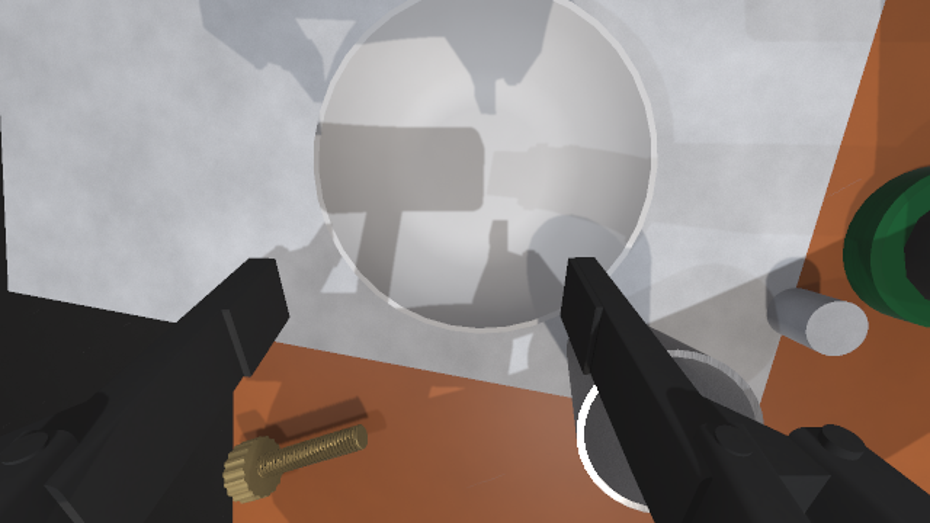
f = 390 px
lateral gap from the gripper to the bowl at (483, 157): right 2.5 centimeters
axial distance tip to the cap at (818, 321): 6.8 centimeters
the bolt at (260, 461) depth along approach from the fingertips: 7.4 centimeters
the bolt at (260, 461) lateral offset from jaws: left 12.4 centimeters
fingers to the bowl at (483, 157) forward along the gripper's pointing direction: 14.0 centimeters
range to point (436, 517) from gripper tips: 24.5 centimeters
